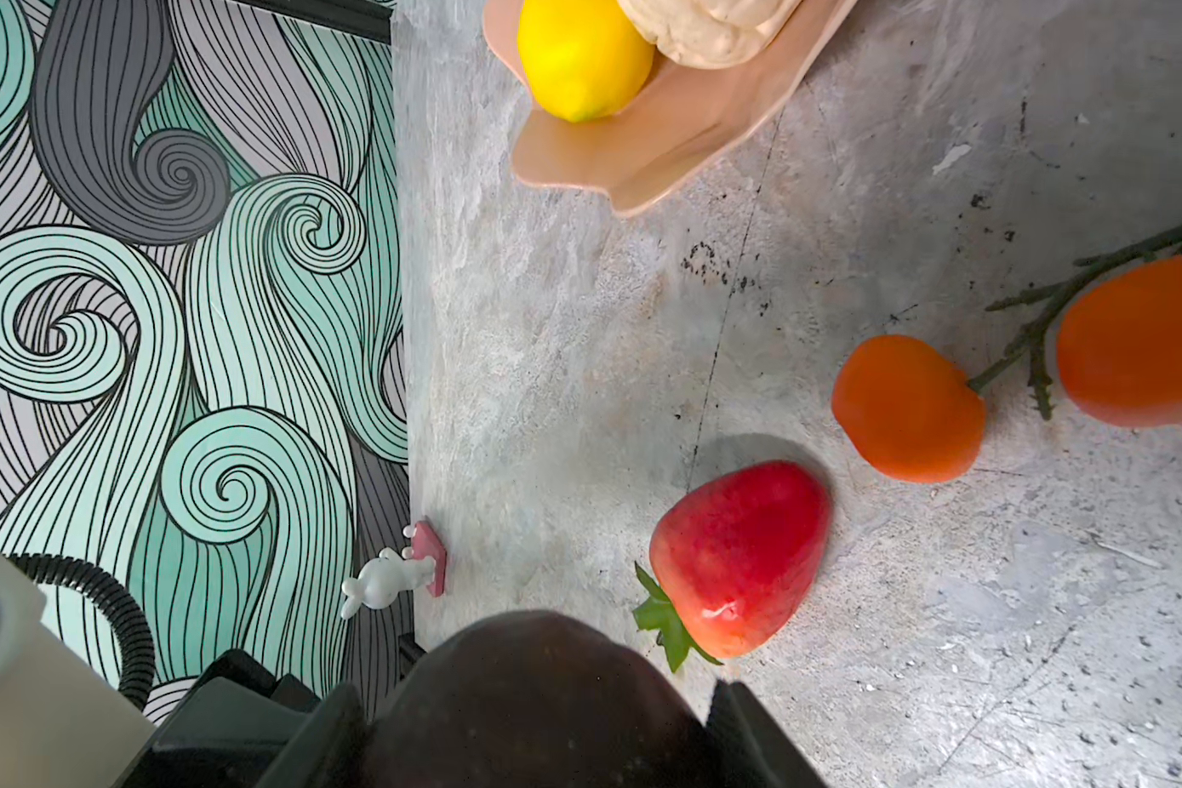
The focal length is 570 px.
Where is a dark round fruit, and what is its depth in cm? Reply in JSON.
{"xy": [539, 786], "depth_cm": 7.3}
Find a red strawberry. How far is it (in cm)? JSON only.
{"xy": [737, 545], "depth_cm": 21.1}
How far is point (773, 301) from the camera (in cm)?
24.1
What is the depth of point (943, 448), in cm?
15.7
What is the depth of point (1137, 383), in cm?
12.2
